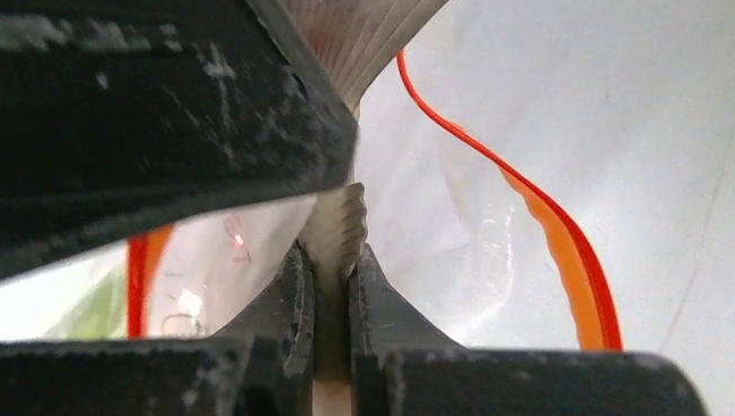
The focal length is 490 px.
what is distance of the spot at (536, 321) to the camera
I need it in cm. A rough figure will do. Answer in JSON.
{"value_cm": 26}
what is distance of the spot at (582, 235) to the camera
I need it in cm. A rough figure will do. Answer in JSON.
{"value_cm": 26}
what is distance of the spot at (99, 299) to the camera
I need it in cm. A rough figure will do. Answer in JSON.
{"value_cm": 28}
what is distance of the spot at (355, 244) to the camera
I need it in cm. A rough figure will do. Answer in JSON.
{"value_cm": 12}
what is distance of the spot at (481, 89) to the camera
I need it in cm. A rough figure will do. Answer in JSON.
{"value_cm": 28}
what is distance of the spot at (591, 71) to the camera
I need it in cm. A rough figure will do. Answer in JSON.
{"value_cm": 28}
